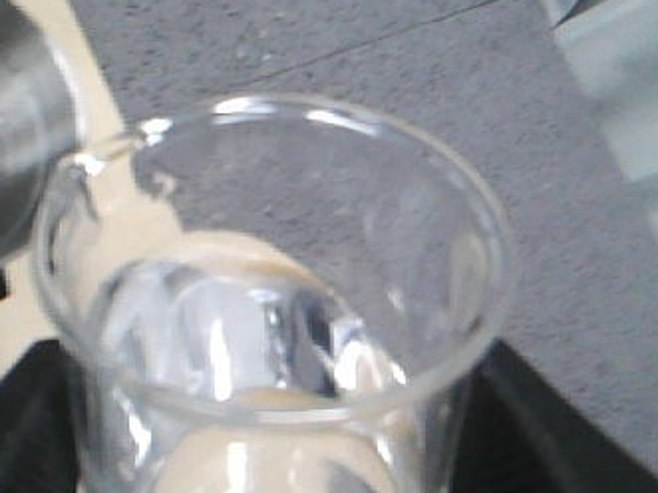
Operator: How far into the scene is the spot at (205, 317), counting from the camera?
Robot: Its depth is about 12.4 cm.
Operator: depth from camera for the spot at (649, 327)
Robot: Approximately 55.7 cm.
Operator: From where this photo was taken, how far away is the spot at (271, 108)?
Robot: I'd say 11.3 cm.
Operator: the spot at (201, 301) vs the spot at (470, 104), which is further away
Robot: It would be the spot at (470, 104).
Operator: Tell me the distance from the camera to the spot at (354, 378).
Robot: It's 12.8 cm away.
Operator: Work out how far the spot at (484, 118) is from the spot at (354, 378).
Robot: About 40.6 cm apart.
Operator: What's the depth of the spot at (484, 118) in this frame?
Robot: Looks like 51.7 cm.
